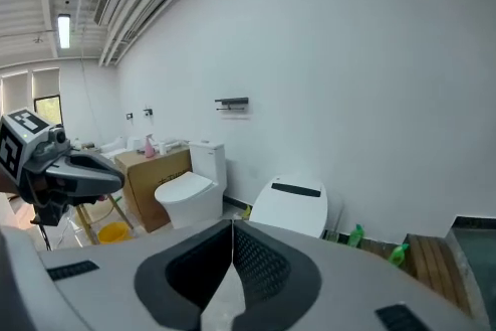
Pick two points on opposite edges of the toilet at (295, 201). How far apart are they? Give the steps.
True size ≈ 40.2 cm
Edge pixels: (260, 192), (328, 210)
Apparent size = √((328 - 260)² + (210 - 192)²) = 70 px
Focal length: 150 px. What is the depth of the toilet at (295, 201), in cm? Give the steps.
Depth = focal length · true size / apparent size = 150 · 40.2 / 70 = 86.1 cm
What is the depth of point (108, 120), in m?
3.474
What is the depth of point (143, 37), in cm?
213.6
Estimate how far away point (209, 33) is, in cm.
128.3
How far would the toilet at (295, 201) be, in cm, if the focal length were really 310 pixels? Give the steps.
Depth = focal length · true size / apparent size = 310 · 40.2 / 70 = 178.0 cm
